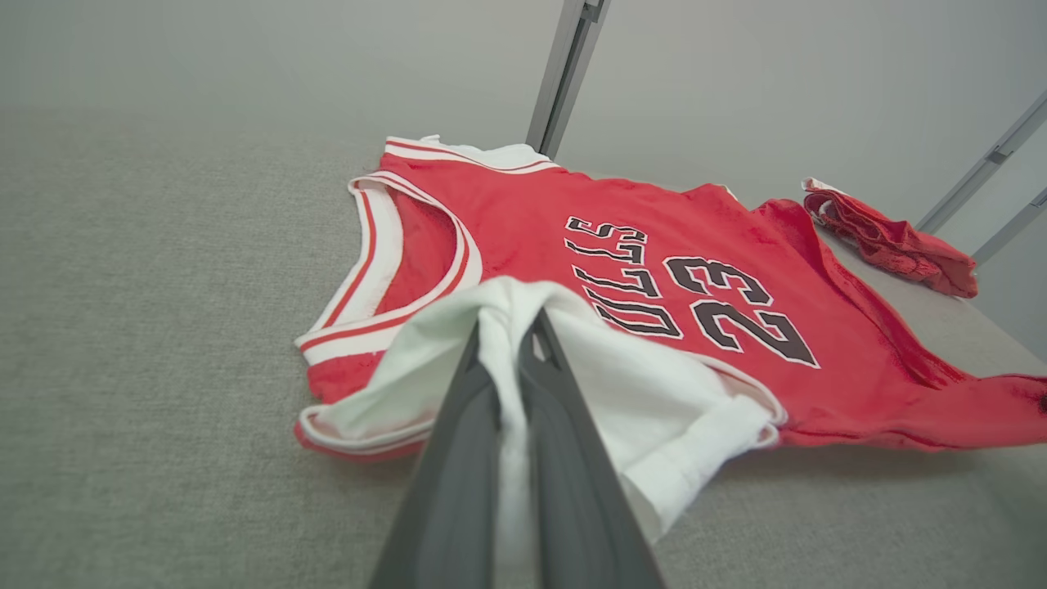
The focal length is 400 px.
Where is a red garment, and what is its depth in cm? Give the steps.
Position in the image: (903, 250)
Opposite edges: (876, 266), (897, 221)
Span in pixels = √((897 − 876)² + (266 − 221)²) = 50 px
True span ≈ 5.0 cm
Depth = focal length × true span ÷ span in pixels = 400 × 5.0 ÷ 50 = 40.0 cm
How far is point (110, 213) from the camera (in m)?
0.21
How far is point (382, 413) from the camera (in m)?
0.12
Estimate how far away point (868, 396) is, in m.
0.24
